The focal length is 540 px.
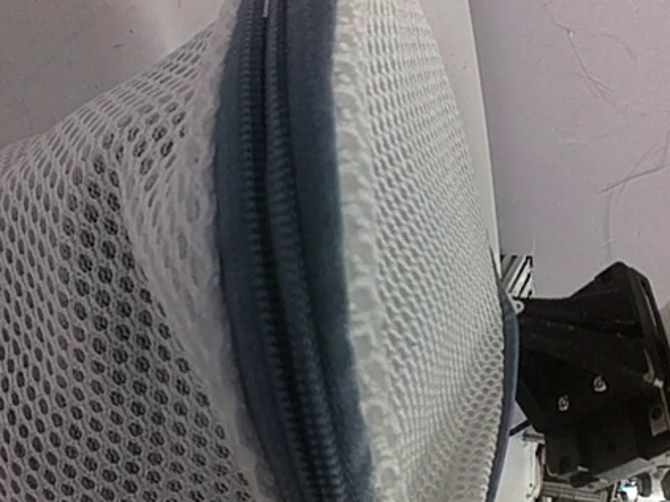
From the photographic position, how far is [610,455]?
0.209 meters

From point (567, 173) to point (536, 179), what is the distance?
44 mm

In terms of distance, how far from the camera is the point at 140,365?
9.7 cm

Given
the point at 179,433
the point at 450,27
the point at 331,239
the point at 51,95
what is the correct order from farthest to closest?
1. the point at 450,27
2. the point at 51,95
3. the point at 179,433
4. the point at 331,239

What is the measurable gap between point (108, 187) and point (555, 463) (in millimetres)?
223

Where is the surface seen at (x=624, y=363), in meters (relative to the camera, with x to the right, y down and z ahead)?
(0.120, 0.047, 0.200)

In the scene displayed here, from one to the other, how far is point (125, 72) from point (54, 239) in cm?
14.1

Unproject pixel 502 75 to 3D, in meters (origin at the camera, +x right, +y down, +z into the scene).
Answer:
(0.209, -0.224, 0.638)

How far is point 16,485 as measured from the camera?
10.5 centimetres

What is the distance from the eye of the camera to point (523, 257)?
728mm

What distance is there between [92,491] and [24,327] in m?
0.038

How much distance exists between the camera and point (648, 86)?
550 mm

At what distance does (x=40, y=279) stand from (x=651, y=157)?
669 millimetres

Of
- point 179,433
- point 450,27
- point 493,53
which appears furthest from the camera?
point 493,53

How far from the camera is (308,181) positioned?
0.061 m

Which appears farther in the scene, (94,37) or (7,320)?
(94,37)

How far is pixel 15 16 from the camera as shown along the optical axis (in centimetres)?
16.8

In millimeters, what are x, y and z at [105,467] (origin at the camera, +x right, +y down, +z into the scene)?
(-48, 43, 98)

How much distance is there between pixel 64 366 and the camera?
0.101 meters

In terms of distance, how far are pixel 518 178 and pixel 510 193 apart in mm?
26

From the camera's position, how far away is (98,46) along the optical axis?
20.3cm

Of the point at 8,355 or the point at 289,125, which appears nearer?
the point at 289,125

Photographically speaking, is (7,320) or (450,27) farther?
(450,27)
